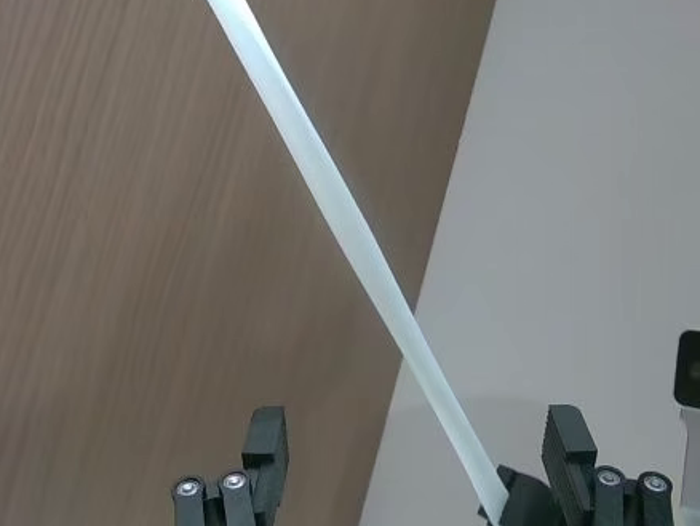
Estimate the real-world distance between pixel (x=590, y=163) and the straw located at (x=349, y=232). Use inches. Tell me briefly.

The segment joining pixel (x=590, y=163) and the straw located at (x=349, y=232) has a length of 27.6 inches.

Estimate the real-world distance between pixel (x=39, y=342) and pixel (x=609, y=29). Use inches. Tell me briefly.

The segment joining pixel (x=39, y=342) and pixel (x=609, y=29) has a length of 29.3 inches.

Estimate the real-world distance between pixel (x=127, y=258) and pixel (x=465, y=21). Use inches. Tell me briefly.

The segment joining pixel (x=127, y=258) and pixel (x=465, y=21) has a length of 22.6 inches.

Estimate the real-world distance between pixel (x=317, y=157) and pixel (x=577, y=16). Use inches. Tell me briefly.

The segment joining pixel (x=317, y=157) and pixel (x=577, y=16) has a length of 30.9 inches.

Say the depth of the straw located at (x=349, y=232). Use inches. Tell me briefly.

The straw located at (x=349, y=232) is at a depth of 6.0 inches.

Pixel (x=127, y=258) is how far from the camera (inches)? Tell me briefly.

Pixel (x=127, y=258) appears at a camera distance of 15.2 inches.

